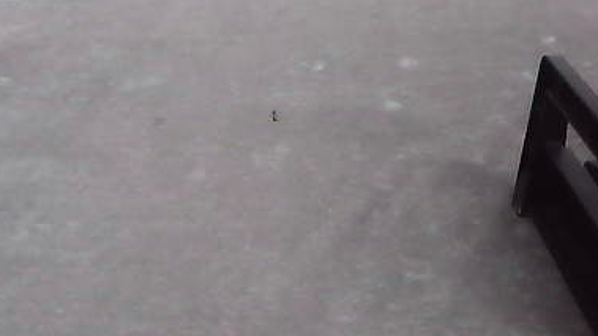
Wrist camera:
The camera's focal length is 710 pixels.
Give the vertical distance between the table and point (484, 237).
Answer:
~0.0 inches
